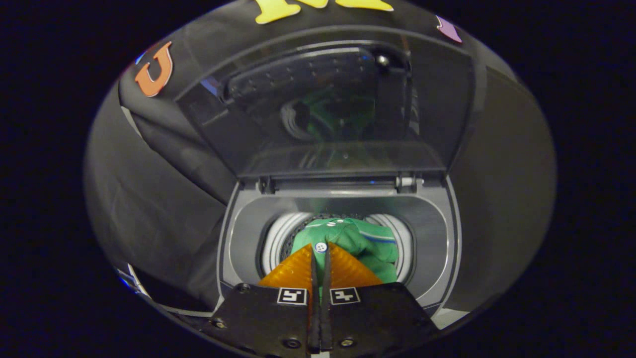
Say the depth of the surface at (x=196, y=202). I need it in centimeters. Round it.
68

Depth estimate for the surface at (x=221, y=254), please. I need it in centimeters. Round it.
19

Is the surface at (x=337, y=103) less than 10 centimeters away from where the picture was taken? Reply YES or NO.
NO

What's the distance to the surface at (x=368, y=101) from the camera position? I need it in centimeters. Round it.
13

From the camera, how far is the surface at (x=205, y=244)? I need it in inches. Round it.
30

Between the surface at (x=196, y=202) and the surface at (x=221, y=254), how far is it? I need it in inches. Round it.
29

